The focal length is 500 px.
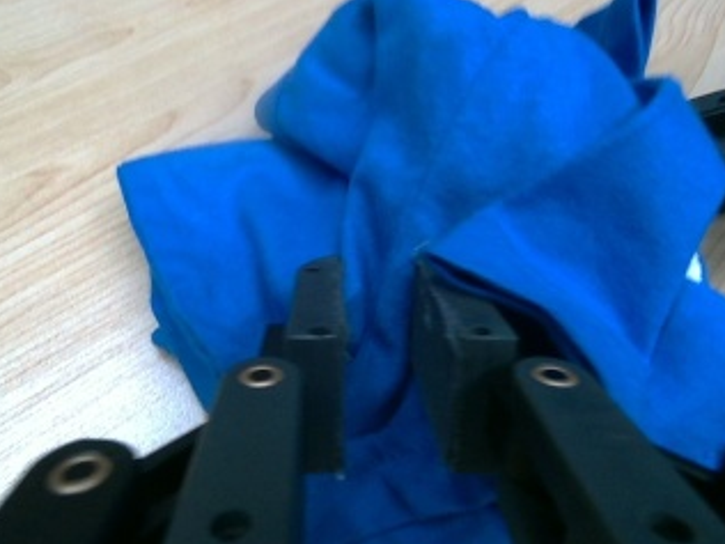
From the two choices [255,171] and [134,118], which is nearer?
[255,171]

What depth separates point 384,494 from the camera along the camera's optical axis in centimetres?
9.6

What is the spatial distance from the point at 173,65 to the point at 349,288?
0.15 metres

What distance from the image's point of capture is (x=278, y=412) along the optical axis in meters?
0.06

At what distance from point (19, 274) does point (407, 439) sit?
0.12 m

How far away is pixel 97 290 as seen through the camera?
14.2 centimetres

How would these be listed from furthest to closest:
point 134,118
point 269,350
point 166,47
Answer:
point 166,47 → point 134,118 → point 269,350

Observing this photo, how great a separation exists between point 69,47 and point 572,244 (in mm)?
210

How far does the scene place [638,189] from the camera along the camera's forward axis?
101mm

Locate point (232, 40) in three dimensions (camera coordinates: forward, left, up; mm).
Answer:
(210, 56, 99)

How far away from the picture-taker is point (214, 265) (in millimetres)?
124

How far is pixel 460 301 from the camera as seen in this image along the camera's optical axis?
84mm

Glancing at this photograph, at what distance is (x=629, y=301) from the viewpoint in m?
0.09

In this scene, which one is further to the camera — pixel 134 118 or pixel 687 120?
pixel 134 118

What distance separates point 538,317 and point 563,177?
0.03 metres

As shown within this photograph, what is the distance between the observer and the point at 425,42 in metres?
0.10

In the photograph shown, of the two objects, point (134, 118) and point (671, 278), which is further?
point (134, 118)

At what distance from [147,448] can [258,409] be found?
7.6 cm

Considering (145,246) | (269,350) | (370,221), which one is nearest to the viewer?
(269,350)

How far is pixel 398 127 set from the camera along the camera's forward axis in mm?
104

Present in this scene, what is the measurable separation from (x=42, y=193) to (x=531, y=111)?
15.0cm

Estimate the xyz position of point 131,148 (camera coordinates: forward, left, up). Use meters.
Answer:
(0.172, 0.082, 0.044)

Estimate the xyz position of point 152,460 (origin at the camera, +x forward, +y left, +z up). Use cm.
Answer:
(6.3, 2.8, -2.5)
